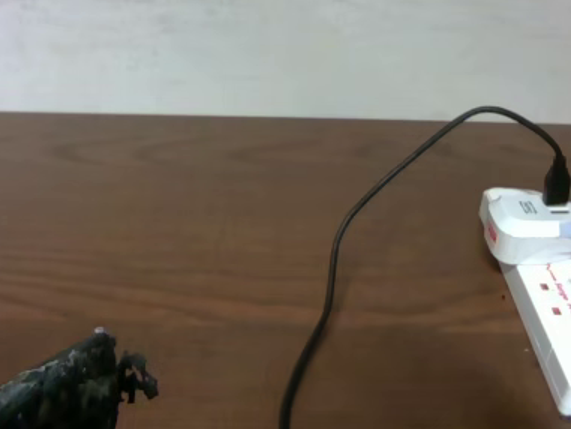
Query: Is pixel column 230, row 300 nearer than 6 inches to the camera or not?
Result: no
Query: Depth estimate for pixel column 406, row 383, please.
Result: approx. 285 millimetres
